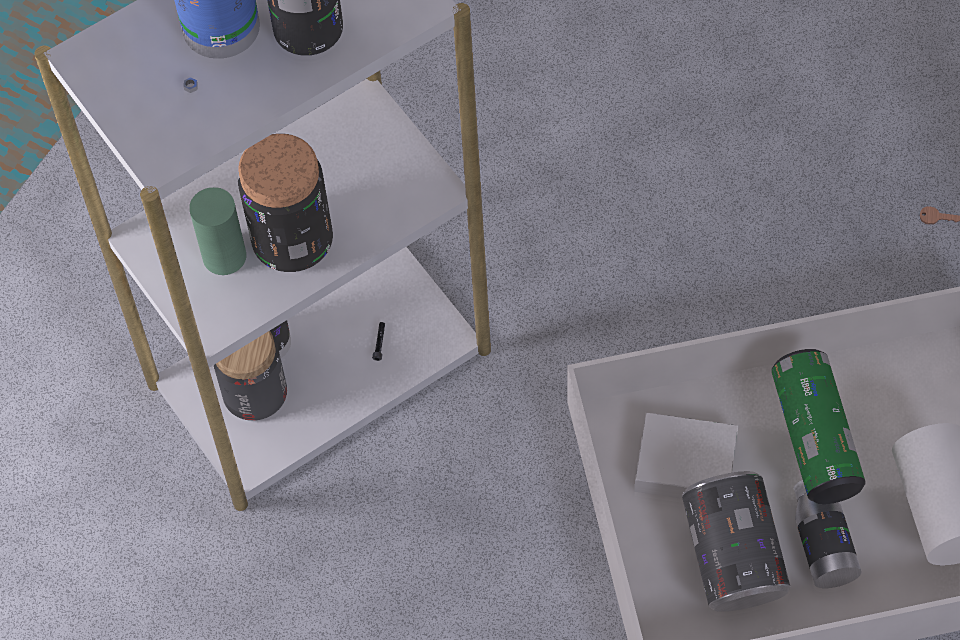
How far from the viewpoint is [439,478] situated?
86.78 inches

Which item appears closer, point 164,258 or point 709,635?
point 164,258

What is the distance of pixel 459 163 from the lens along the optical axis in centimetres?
237.1

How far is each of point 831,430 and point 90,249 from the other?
754mm

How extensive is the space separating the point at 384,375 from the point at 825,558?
1.476 ft

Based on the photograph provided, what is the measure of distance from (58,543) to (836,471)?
2.343ft

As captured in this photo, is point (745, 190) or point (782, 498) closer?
point (782, 498)

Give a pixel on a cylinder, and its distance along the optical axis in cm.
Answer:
(218, 230), 193.0 cm

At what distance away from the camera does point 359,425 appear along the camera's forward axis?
7.303ft

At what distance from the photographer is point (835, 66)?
7.915 ft

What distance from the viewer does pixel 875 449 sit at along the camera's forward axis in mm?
2200

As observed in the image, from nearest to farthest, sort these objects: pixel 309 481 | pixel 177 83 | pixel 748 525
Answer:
pixel 177 83, pixel 748 525, pixel 309 481

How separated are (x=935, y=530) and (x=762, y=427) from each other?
21.9 cm

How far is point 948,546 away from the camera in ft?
6.768

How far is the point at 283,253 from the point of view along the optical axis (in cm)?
195.8

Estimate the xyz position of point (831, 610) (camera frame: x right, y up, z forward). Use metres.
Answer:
(0.316, -0.261, 2.125)

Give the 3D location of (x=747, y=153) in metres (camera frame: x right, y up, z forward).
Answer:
(0.267, 0.166, 2.366)

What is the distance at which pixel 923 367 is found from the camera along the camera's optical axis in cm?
224.0

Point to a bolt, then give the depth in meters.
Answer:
(377, 352), 2.243 meters
